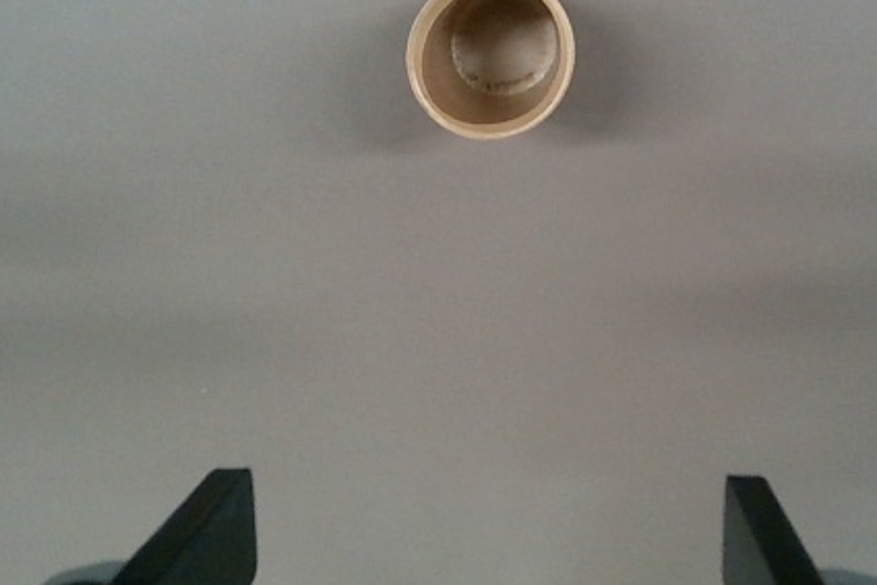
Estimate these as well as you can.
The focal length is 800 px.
Prompt: How should I move — left/right, up/down — so the gripper aims at the tan cup at 491,50?
Response: 2.2 cm left, 11.3 cm up.

Prompt: In gripper-forward terms, how far away is the tan cup at 491,50 from the tips?
Response: Roughly 35.5 cm.

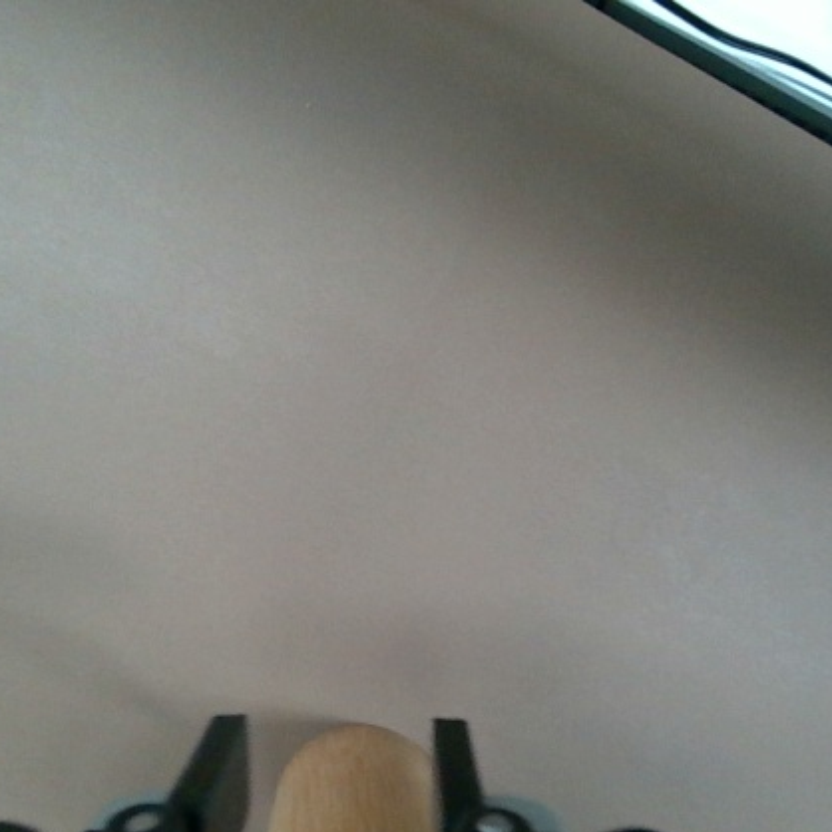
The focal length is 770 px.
Prompt: In gripper-forward terms, how far away is the tan cup at 355,807 from the tips?
Response: Roughly 11.8 cm.

